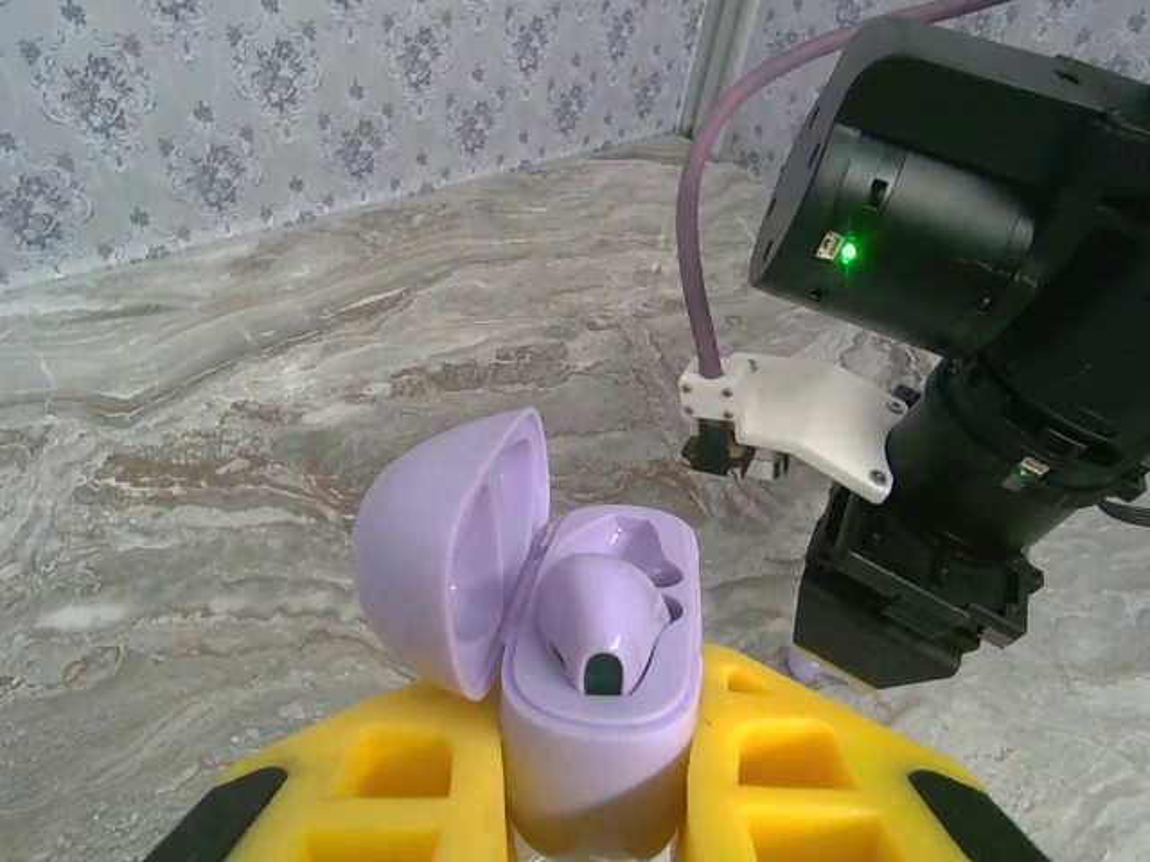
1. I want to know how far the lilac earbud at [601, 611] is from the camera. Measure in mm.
That's 68 mm.
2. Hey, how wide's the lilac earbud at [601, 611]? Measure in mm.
My estimate is 13 mm.
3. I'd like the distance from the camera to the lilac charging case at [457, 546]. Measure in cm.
Around 6.9 cm.
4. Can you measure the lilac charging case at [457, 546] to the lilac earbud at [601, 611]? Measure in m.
Close to 0.015 m.
